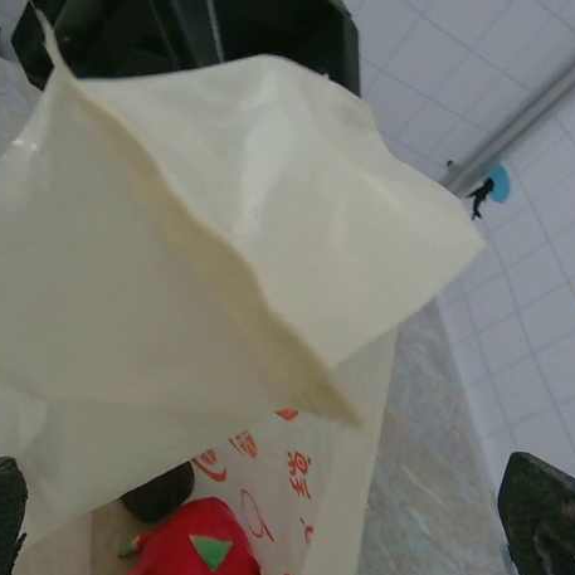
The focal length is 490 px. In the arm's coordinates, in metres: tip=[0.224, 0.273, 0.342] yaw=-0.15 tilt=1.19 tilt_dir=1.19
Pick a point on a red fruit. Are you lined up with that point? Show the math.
Red fruit: at (190, 570)
Going straight down, the gripper lands: below the image
Error right in the image ≈ 0.085 m
Error up in the image ≈ 0.030 m
Image right, in the arm's axes = (cos(yaw), sin(yaw)) = (cos(-0.15), sin(-0.15)) = (0.989, -0.149)
Image up, in the arm's axes = (-sin(yaw), cos(yaw)) = (0.149, 0.989)
Move = error right * image right + error up * image up = 0.085 * (0.989, -0.149) + 0.030 * (0.149, 0.989) = (0.089, 0.017) m
Goal = tip + move = (0.224, 0.273) + (0.089, 0.017) = (0.313, 0.290) m
Length of the move = sqrt(0.089^2 + 0.017^2) = 0.091 m
Lined up (within 0.02 m)? 0.091 >= 0.02, so no
